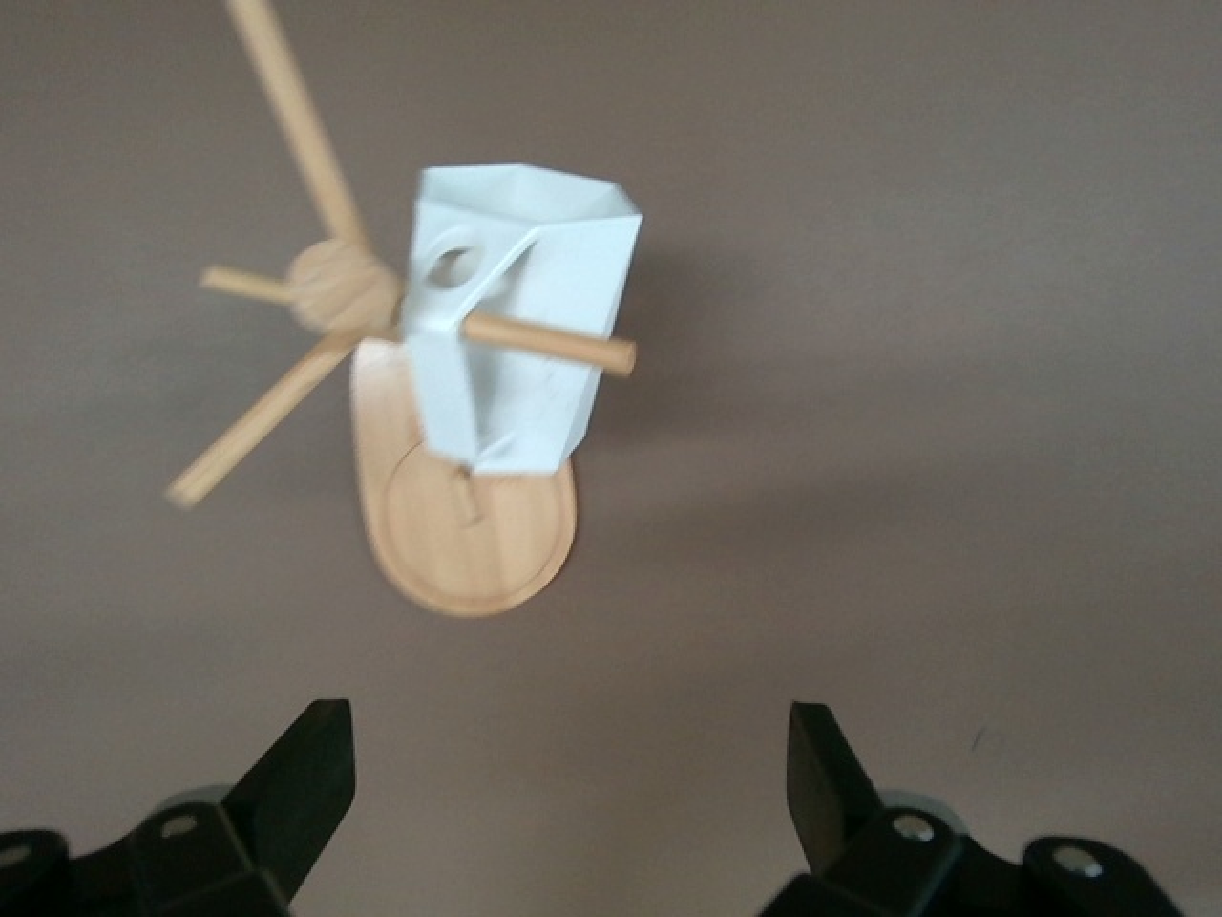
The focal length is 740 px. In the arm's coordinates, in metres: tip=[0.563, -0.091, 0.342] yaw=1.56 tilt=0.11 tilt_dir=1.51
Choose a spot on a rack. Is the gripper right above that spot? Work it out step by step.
Rack: pixel (466, 533)
Spot straight below the gripper: (545, 514)
Error right in the image ≈ -0.053 m
Error up in the image ≈ -0.012 m
Image right, in the arm's axes = (cos(yaw), sin(yaw)) = (cos(1.56), sin(1.56)) = (0.011, 1.000)
Image up, in the arm's axes = (-sin(yaw), cos(yaw)) = (-1.000, 0.011)
Move = error right × image right + error up × image up = -0.053 × (0.011, 1.000) + (-0.012) × (-1.000, 0.011) = (0.011, -0.053) m
Goal = tip + move = (0.563, -0.091) + (0.011, -0.053) = (0.574, -0.144) m
Distance to move = √(0.011² + (-0.053)²) = 0.054 m
Lined up (within 0.02 m)? 0.054 ≥ 0.02, so no
